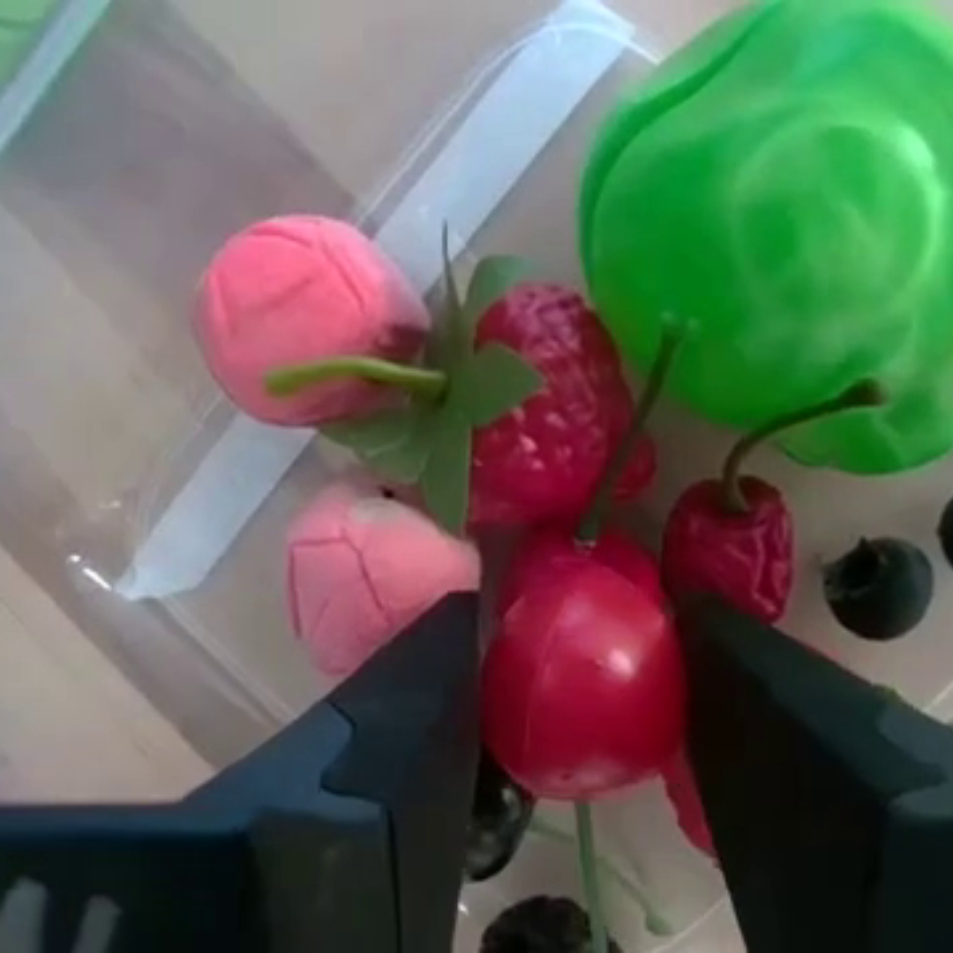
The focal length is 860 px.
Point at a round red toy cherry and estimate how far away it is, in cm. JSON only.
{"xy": [581, 673], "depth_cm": 9.3}
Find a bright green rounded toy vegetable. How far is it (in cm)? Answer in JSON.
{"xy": [806, 226], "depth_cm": 7.9}
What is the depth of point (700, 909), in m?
0.140
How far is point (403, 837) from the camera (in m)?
0.063
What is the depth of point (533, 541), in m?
0.110
